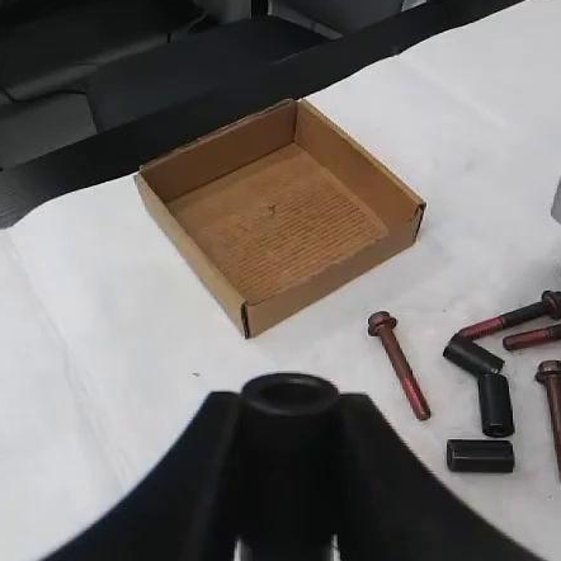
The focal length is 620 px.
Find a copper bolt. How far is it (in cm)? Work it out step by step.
Position in the image: (382, 323)
Edge pixels: (375, 314), (429, 409)
Apparent size = sqrt((429 - 375)^2 + (409 - 314)^2) = 109 px
Real size ≈ 6.8 cm
Distance = focal length * real size / apparent size = 620 * 6.8 / 109 = 38.7 cm
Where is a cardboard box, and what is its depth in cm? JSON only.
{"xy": [274, 204], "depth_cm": 49.7}
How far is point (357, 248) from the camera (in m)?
0.466
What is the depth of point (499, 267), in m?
0.451
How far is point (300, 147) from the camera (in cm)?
53.7
